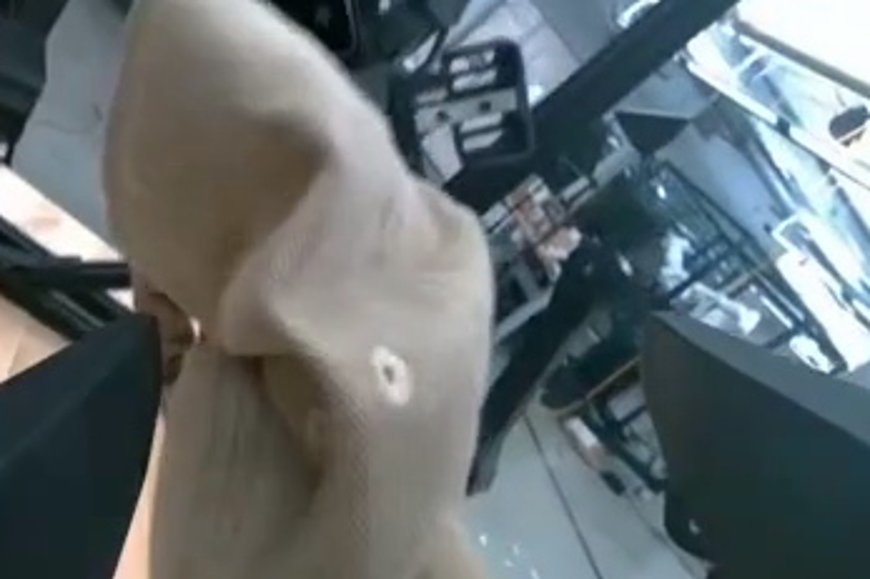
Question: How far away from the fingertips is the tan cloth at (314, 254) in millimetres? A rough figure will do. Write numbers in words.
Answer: Twenty-three millimetres.

